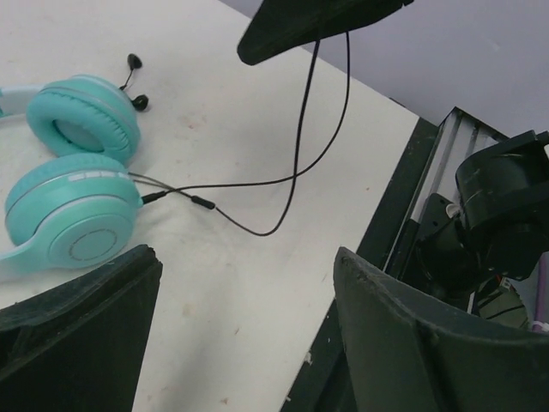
**Tell me the distance from the viewpoint to the spot at pixel column 492, row 270.
A: 0.30m
B: 0.45m**
A

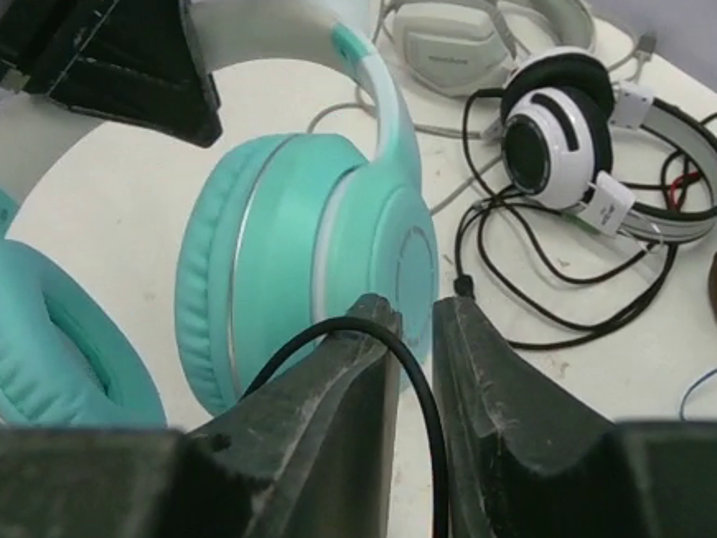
**Tell me the distance from the viewpoint to the spot at pixel column 454, row 281.
A: 0.55m
B: 0.28m
C: 1.09m**
A

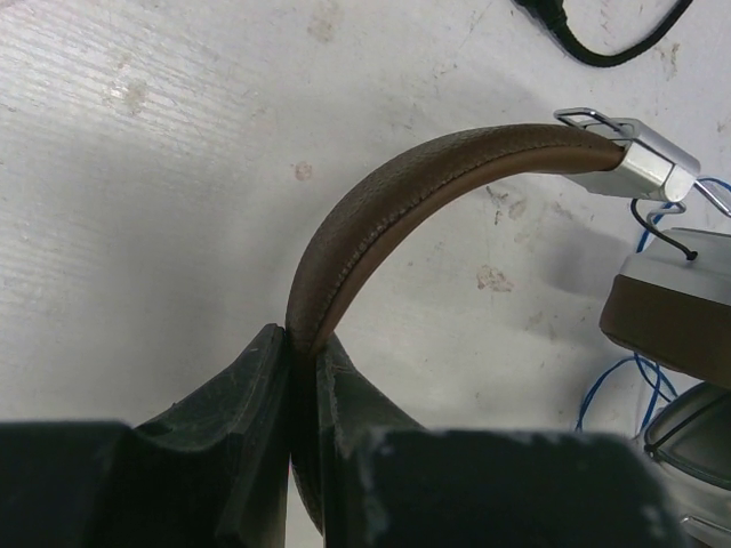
**Tell me the distance from the viewpoint to the spot at pixel column 186, row 239.
A: 0.16m
B: 0.07m
C: 0.34m**
A

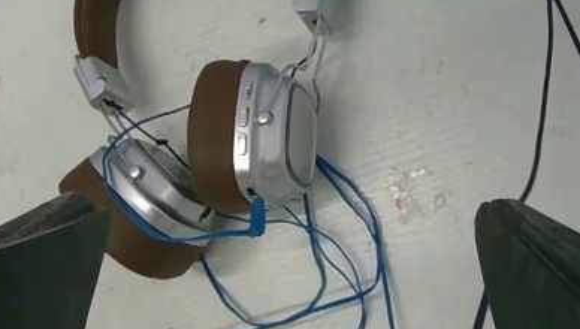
**Tell me the distance from the viewpoint to the spot at pixel column 497, row 210.
A: 0.27m
B: 0.04m
C: 0.14m
D: 0.07m**
C

